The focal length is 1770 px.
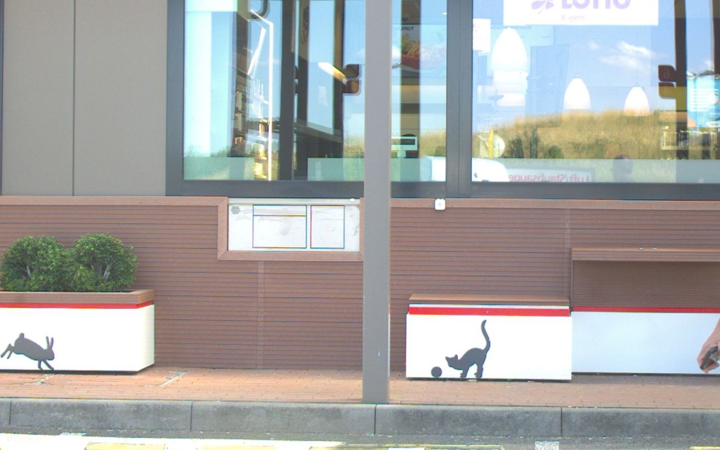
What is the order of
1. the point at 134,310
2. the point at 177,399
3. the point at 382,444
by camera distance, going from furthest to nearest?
the point at 134,310 → the point at 177,399 → the point at 382,444

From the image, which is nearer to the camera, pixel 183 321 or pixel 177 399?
pixel 177 399

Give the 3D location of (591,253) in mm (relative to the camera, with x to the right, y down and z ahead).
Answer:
(1408, 175, 10756)

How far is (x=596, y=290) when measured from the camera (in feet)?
36.4

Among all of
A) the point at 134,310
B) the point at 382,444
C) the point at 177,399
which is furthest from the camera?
the point at 134,310

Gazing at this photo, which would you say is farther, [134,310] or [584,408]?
[134,310]

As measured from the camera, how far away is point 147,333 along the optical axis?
1096 centimetres

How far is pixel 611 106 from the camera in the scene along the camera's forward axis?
64.2ft

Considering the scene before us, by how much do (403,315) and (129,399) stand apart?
1634mm

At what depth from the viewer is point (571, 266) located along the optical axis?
36.6 feet

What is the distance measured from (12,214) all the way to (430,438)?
3.60m

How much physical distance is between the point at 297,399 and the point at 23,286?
2.13 m

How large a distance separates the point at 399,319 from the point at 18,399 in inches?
95.9

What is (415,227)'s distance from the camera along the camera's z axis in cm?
1116

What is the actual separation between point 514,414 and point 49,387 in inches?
116

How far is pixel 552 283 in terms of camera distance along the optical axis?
11185mm

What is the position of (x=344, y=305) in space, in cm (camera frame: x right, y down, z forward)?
(-10, 51, 1129)

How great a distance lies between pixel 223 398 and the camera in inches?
393

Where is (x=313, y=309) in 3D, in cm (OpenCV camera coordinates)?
(-29, 53, 1134)

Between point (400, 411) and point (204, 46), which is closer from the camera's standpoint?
point (400, 411)

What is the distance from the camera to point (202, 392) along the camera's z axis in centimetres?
1028

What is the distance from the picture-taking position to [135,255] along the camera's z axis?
36.6ft

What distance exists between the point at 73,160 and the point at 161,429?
8.18ft
